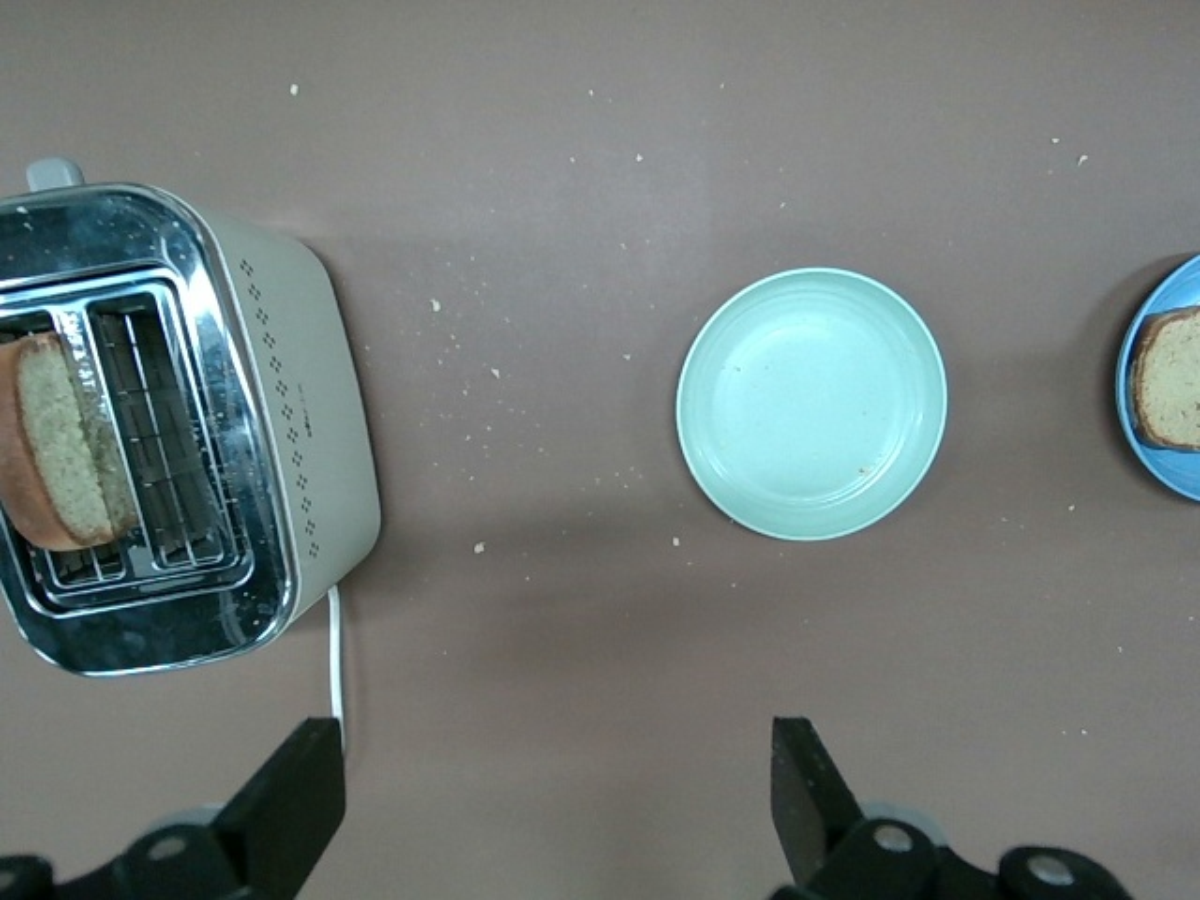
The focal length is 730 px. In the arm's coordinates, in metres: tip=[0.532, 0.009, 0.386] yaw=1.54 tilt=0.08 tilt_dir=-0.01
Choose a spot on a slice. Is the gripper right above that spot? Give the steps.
Slice: pixel (64, 486)
Going straight down, the gripper lands at: (591, 450)
Offset right in the picture ≈ -0.243 m
Offset up in the picture ≈ 0.024 m (measured in the arm's xy plane; from this camera angle, the point appears below the landing spot)
Picture right, in the arm's axes = (cos(yaw), sin(yaw)) = (cos(1.54), sin(1.54)) = (0.031, 1.000)
Picture up, in the arm's axes = (-sin(yaw), cos(yaw)) = (-1.000, 0.031)
Move = offset right × picture right + offset up × picture up = -0.243 × (0.031, 1.000) + 0.024 × (-1.000, 0.031) = (-0.032, -0.242) m
Target = tip + move = (0.532, 0.009) + (-0.032, -0.242) = (0.500, -0.233) m
Length of the move = √((-0.032)² + (-0.242)²) = 0.244 m
Lined up (within 0.02 m)? 0.244 ≥ 0.02, so no
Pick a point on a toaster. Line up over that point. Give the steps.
Toaster: pixel (194, 317)
Going straight down, the gripper lands at: (591, 450)
Offset right in the picture ≈ -0.190 m
Offset up in the picture ≈ 0.100 m
Picture right, in the arm's axes = (cos(yaw), sin(yaw)) = (cos(1.54), sin(1.54)) = (0.031, 1.000)
Picture up, in the arm's axes = (-sin(yaw), cos(yaw)) = (-1.000, 0.031)
Move = offset right × picture right + offset up × picture up = -0.190 × (0.031, 1.000) + 0.100 × (-1.000, 0.031) = (-0.106, -0.187) m
Target = tip + move = (0.532, 0.009) + (-0.106, -0.187) = (0.426, -0.178) m
Length of the move = √((-0.106)² + (-0.187)²) = 0.215 m
Lined up before moving (within 0.02 m)? 0.215 ≥ 0.02, so no
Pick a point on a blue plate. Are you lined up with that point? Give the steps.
Blue plate: pixel (810, 404)
Going straight down, the gripper lands at: (591, 450)
Offset right in the picture ≈ 0.165 m
Offset up in the picture ≈ 0.032 m
Picture right, in the arm's axes = (cos(yaw), sin(yaw)) = (cos(1.54), sin(1.54)) = (0.031, 1.000)
Picture up, in the arm's axes = (-sin(yaw), cos(yaw)) = (-1.000, 0.031)
Move = offset right × picture right + offset up × picture up = 0.165 × (0.031, 1.000) + 0.032 × (-1.000, 0.031) = (-0.027, 0.166) m
Target = tip + move = (0.532, 0.009) + (-0.027, 0.166) = (0.505, 0.175) m
Length of the move = √((-0.027)² + 0.166²) = 0.168 m
Lined up (within 0.02 m)? 0.168 ≥ 0.02, so no
